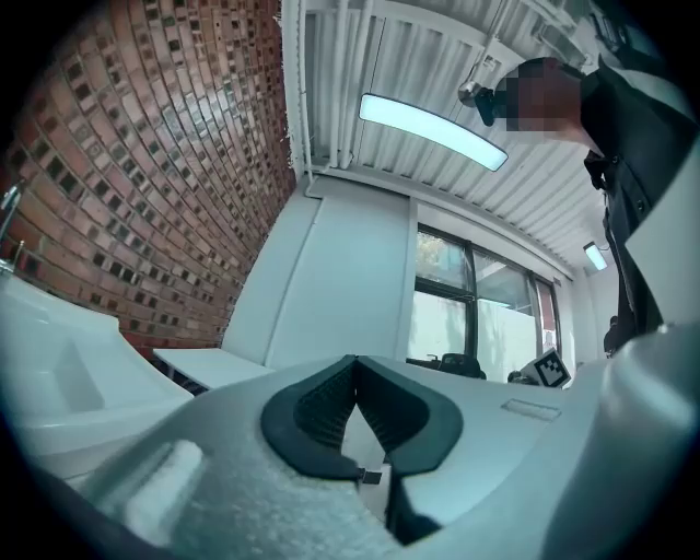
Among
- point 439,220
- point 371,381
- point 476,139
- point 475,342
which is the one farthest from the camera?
point 439,220

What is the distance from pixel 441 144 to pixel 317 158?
4.562 ft

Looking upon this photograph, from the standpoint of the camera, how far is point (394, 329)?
1.241 m

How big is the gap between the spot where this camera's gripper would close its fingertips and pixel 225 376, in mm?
854

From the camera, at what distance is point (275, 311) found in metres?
1.172

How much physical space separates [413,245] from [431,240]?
0.717 meters

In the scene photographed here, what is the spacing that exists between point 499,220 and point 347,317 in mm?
2467

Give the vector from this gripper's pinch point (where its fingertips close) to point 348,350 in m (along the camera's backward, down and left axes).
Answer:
(-1.031, 0.504, 0.041)

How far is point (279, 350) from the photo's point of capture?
3.523 ft

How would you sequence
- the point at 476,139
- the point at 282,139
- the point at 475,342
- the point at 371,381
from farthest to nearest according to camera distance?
the point at 475,342, the point at 282,139, the point at 476,139, the point at 371,381

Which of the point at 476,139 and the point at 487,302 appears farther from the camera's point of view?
the point at 487,302

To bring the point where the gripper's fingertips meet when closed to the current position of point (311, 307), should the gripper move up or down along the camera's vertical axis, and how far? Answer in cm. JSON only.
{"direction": "down", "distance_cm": 20.5}

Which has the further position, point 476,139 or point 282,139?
point 282,139

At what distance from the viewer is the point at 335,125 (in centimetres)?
117.3

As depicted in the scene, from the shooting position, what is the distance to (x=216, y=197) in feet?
2.306

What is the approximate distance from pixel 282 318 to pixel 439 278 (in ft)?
5.702

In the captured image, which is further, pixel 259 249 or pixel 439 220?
pixel 439 220

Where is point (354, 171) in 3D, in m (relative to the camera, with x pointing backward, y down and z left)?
(-1.720, -1.175, -0.023)

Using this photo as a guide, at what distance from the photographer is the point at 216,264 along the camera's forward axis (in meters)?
0.847

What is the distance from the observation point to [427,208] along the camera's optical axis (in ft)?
6.044

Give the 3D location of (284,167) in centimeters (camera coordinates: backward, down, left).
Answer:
(-130.9, -97.3, 62.2)

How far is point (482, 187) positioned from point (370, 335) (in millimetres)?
2157

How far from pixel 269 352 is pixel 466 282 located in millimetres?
2277

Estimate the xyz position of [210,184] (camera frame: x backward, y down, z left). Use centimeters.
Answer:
(-63.5, -46.1, 73.0)

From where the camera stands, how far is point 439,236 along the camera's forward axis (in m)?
2.076

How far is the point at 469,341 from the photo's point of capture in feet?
5.187

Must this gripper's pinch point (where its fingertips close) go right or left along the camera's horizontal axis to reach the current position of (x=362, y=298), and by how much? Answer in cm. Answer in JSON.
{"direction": "right", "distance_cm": 6.9}
